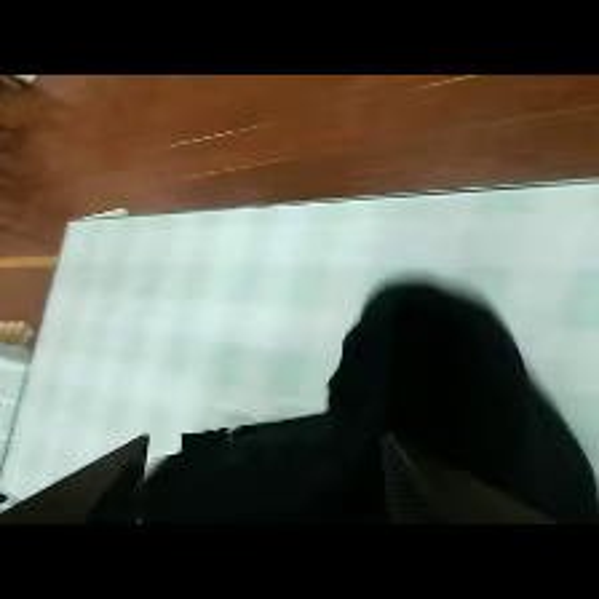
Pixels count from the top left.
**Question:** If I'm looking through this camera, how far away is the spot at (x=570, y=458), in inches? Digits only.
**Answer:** 14.1

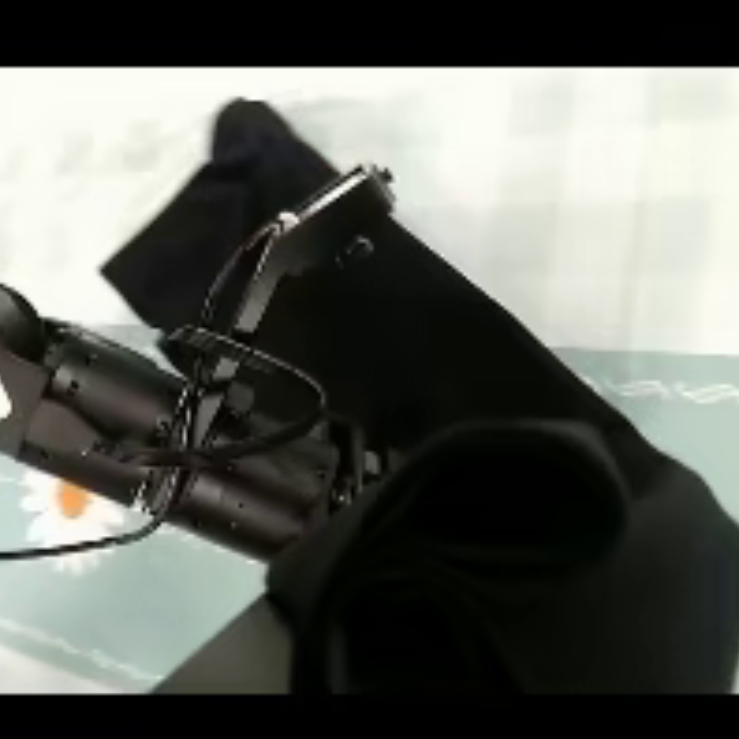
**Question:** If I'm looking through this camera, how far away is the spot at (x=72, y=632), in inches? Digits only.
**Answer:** 24.6

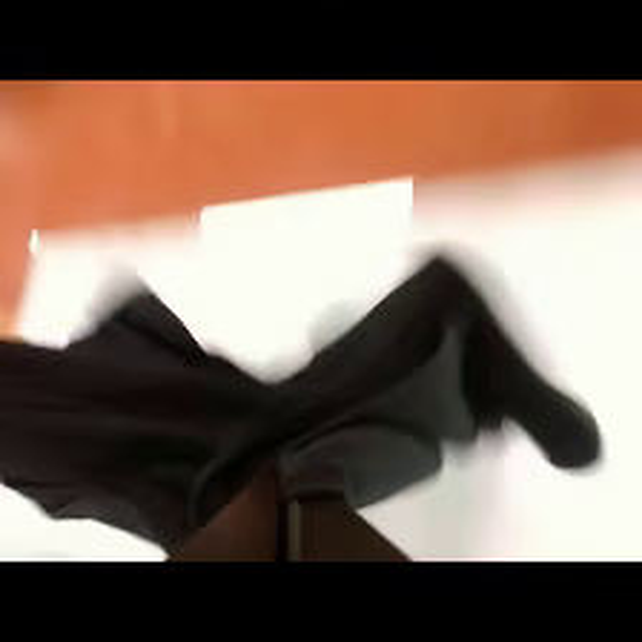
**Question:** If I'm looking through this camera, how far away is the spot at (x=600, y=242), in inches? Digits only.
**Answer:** 20.8

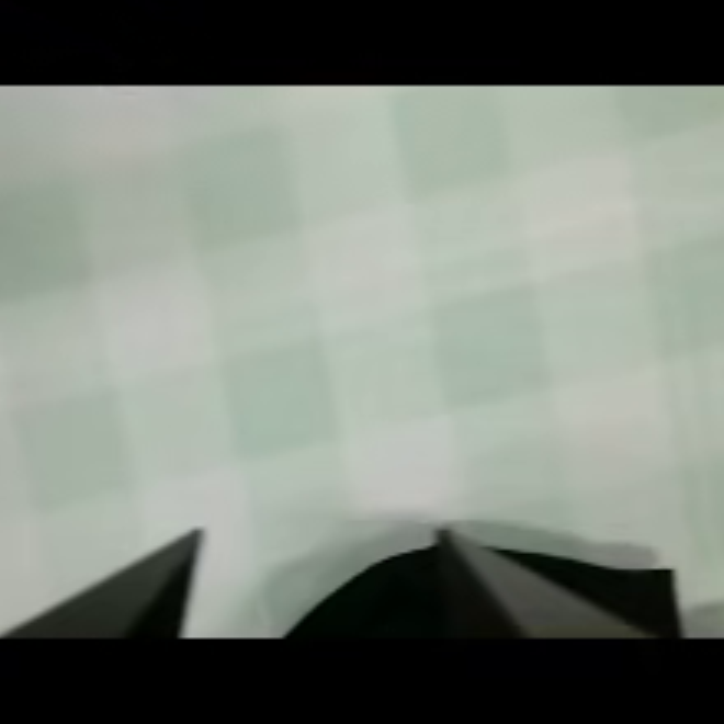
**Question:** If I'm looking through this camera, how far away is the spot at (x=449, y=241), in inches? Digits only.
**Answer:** 11.8

